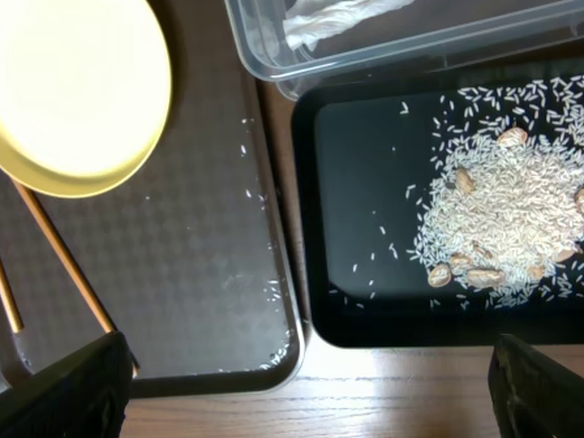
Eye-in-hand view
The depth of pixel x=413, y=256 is 13 inches.
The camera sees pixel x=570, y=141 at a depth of 11 inches.
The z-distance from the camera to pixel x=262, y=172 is 13 inches.
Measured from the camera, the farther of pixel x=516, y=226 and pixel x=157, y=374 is pixel x=157, y=374.
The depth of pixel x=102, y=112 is 14 inches.
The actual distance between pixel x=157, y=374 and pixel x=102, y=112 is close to 9 inches.
